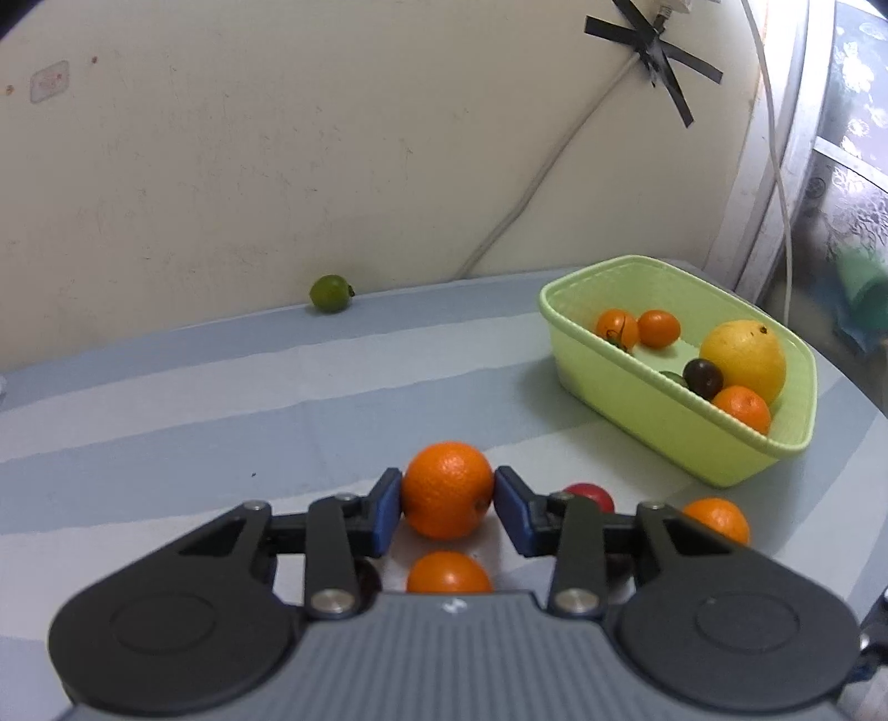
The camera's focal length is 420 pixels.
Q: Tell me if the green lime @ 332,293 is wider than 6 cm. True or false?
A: false
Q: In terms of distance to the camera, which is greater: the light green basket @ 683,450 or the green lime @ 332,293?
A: the green lime
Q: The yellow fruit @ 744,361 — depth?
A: 20.6 cm
